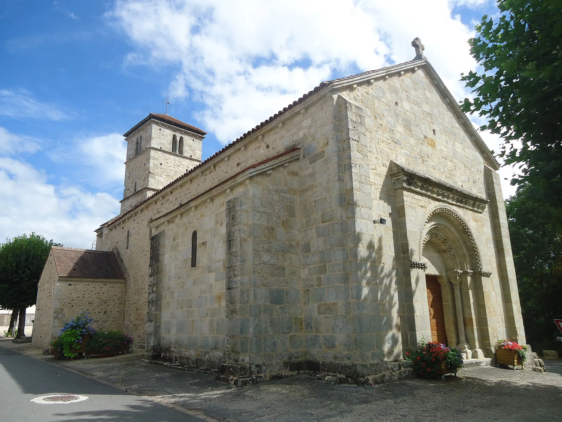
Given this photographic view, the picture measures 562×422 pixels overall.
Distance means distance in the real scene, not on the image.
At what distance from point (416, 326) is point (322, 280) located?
2.46 metres

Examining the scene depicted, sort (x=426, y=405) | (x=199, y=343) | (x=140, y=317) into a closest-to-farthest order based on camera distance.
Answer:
(x=426, y=405) → (x=199, y=343) → (x=140, y=317)

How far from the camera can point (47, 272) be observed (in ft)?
62.5

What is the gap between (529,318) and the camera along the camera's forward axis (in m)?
20.8

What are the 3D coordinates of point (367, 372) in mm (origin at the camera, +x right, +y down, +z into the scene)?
(1763, 3267, 7926)

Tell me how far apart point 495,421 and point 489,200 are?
9.67 m

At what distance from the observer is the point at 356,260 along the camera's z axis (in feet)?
27.6

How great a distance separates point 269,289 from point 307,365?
1.94 meters

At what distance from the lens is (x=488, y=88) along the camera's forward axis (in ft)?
26.0

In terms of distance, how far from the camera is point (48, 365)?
1263 centimetres

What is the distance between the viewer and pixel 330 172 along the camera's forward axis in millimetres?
9266

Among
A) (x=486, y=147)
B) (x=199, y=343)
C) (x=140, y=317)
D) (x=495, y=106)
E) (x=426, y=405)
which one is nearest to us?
(x=426, y=405)

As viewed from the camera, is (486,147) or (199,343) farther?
(486,147)

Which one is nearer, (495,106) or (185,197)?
(495,106)

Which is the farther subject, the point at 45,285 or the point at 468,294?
the point at 45,285

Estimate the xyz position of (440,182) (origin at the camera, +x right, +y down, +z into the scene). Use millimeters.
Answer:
(4471, -798, 10977)

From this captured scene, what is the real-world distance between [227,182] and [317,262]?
2.94 meters

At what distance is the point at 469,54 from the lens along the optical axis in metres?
8.58

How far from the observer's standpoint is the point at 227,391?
299 inches

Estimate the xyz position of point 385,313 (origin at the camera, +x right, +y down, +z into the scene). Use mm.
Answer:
(2329, 2274, 8664)

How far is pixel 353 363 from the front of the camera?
7.96m

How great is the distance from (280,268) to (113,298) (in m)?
13.0

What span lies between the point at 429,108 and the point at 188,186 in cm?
932
